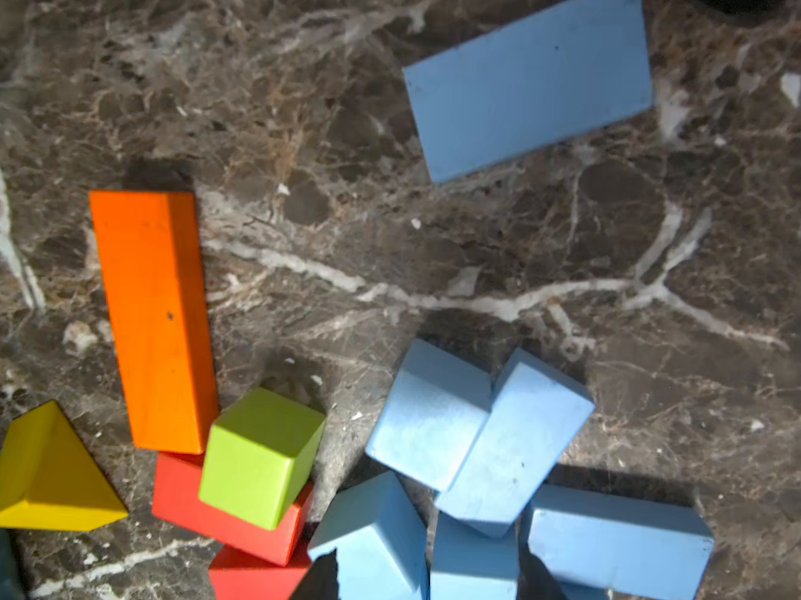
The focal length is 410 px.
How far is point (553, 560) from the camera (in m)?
0.15
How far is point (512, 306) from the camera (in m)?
0.14
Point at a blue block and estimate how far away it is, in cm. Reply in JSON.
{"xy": [551, 78], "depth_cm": 10.6}
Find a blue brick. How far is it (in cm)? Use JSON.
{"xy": [374, 532], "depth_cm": 13.6}
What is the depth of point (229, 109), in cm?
13.3
